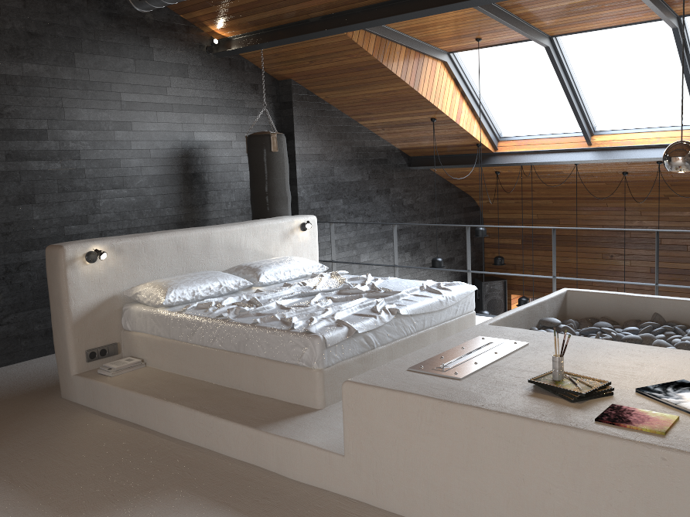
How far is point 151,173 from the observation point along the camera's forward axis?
698 centimetres

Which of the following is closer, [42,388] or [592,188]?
[42,388]

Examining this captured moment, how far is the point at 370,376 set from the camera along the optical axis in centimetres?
324

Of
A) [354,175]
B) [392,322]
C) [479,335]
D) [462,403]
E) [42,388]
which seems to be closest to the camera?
[462,403]

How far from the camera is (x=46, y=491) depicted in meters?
3.54

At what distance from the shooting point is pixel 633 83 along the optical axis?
7.62 m

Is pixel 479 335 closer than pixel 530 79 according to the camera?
Yes

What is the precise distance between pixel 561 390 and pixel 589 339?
97 centimetres

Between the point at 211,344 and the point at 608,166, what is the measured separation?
648 centimetres

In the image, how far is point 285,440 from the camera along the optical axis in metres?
3.52

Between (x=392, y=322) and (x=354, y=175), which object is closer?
(x=392, y=322)

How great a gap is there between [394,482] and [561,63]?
19.7ft

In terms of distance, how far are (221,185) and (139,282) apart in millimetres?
2682

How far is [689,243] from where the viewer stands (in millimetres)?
9875

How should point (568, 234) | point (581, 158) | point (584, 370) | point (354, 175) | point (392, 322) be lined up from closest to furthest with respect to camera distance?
point (584, 370)
point (392, 322)
point (581, 158)
point (354, 175)
point (568, 234)

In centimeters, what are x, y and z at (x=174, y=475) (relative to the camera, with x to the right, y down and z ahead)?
(-89, 114, 363)

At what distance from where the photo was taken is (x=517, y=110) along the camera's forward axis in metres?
8.76

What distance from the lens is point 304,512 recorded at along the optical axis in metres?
3.17

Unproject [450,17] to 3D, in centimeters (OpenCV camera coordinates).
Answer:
(107, -244, 687)

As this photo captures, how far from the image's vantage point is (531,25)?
7.01 m

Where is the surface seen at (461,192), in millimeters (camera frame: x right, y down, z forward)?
(1940, -1096, 11362)

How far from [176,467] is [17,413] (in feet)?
5.41

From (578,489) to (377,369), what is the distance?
1.14 metres
